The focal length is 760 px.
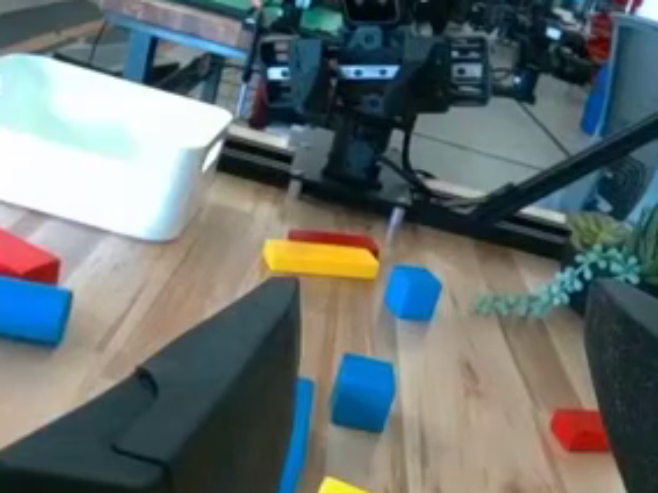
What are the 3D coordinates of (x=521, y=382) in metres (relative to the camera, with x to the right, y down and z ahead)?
(0.137, 0.096, 0.533)

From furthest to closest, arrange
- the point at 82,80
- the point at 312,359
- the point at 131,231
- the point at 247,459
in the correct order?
the point at 82,80 > the point at 131,231 > the point at 312,359 > the point at 247,459

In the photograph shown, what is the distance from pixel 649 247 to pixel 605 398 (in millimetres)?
577

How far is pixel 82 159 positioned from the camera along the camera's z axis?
22.03 inches

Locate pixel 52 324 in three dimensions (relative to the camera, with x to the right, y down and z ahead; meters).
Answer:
(-0.149, 0.041, 0.425)

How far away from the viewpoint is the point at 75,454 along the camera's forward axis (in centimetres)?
6.2

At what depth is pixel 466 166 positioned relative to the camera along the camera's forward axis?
2.847m

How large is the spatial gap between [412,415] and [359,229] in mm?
290

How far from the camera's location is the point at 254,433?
0.262ft

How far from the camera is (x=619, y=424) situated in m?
0.095

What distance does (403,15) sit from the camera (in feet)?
1.905

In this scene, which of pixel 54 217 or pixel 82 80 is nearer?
pixel 54 217

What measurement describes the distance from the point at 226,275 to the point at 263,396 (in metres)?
0.489

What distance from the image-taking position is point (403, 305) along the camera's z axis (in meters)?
0.574

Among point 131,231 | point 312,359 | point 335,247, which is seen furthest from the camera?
point 335,247

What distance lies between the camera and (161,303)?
0.508 meters

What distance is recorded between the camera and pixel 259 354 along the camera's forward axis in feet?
0.268

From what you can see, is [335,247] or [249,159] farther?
[249,159]

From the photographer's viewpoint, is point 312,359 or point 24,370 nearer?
point 24,370

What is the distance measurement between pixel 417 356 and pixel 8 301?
0.261m

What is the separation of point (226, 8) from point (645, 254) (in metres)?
1.530

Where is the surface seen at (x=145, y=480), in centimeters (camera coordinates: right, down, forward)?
(-1.3, 1.7, 5.7)

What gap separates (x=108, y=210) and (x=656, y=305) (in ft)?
1.722
